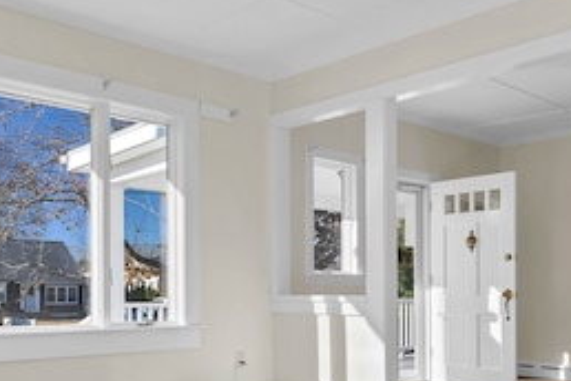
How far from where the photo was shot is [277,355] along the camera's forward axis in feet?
17.7

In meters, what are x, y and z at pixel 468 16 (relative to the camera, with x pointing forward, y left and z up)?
(4.53, -1.10, 1.04)

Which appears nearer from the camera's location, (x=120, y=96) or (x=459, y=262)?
(x=120, y=96)

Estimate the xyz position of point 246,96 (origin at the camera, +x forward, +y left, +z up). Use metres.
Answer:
(5.54, 0.33, 0.72)

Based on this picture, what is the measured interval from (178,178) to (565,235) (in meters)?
4.76

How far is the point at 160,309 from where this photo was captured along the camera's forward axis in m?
4.90

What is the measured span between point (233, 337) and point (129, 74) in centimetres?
208

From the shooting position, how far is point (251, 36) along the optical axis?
4.90 metres

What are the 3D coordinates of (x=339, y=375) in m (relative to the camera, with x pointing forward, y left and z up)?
(4.97, -0.39, -1.38)

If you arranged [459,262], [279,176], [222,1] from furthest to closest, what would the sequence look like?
[459,262] > [279,176] > [222,1]

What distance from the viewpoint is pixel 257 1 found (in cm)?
437

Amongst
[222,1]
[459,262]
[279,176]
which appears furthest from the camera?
[459,262]

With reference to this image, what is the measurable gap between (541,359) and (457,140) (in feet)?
8.56

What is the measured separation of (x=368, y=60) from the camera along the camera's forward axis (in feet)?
16.6

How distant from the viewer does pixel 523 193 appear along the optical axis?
8169 millimetres

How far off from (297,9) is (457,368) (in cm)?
421

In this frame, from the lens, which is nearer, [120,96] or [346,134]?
[120,96]

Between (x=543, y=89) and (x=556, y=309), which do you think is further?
(x=556, y=309)

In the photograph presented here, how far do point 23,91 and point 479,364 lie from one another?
499 cm

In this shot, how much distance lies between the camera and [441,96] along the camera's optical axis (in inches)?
253

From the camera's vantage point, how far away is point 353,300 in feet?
16.3

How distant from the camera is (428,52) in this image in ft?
15.4

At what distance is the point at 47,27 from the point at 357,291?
330cm
